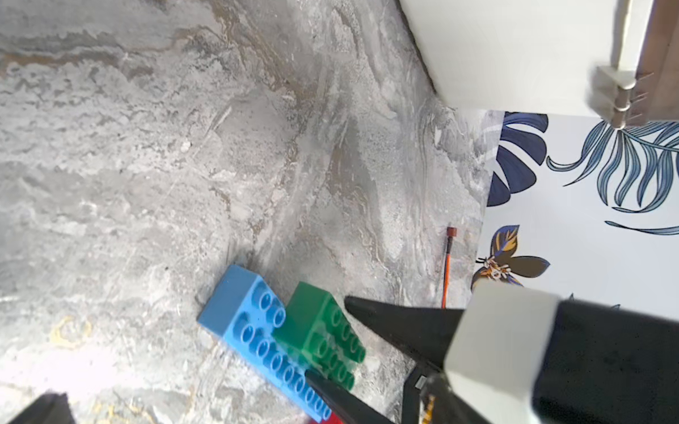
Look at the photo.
In terms of distance to the camera, which is greater: the point at column 447, row 18 or the point at column 58, row 41? Tell me briefly.

The point at column 447, row 18, I'd say.

The point at column 572, row 168 is it farther from camera than the point at column 325, row 228?

Yep.

Is the point at column 391, row 40 nearer than 10 cm to the camera or not?

Nope.

